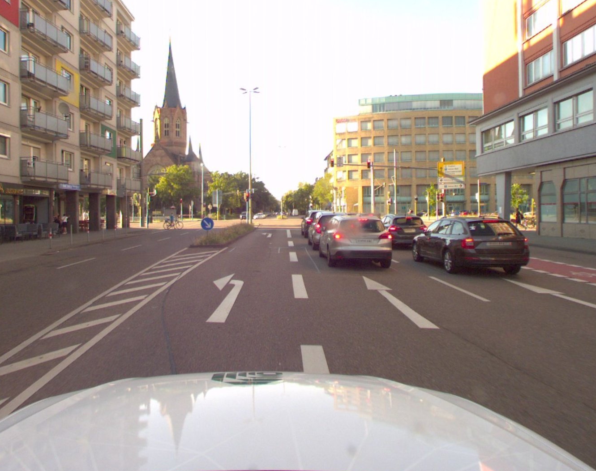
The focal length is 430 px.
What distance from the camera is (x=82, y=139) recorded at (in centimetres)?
2972

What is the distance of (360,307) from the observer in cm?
742

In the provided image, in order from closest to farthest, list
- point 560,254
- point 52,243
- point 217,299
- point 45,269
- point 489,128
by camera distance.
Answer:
point 217,299, point 45,269, point 560,254, point 52,243, point 489,128

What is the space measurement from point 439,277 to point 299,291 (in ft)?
13.7

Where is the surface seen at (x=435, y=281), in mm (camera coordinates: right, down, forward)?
(2995, 1004, 10455)

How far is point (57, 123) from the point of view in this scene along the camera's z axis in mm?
24833

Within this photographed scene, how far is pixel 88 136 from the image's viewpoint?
32.4m

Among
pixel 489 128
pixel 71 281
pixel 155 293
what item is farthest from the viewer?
pixel 489 128

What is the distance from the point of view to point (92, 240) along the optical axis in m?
24.5

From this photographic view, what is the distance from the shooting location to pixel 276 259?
14.7 m

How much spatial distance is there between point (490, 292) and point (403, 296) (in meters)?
2.05

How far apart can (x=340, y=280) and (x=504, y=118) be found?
81.2 ft

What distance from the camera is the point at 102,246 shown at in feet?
68.7

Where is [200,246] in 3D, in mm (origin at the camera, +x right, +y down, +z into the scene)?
(-4422, 478, 18824)

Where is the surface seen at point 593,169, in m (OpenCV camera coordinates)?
(13.94, -3.22, 22.87)

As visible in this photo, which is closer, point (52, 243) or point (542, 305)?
point (542, 305)

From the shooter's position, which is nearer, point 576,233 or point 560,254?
point 560,254

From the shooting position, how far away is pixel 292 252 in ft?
55.6

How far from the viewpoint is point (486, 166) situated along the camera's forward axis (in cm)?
3271

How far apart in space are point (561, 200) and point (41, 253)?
26177mm

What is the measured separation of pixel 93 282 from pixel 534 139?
2570 cm

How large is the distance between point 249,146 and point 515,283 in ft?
123
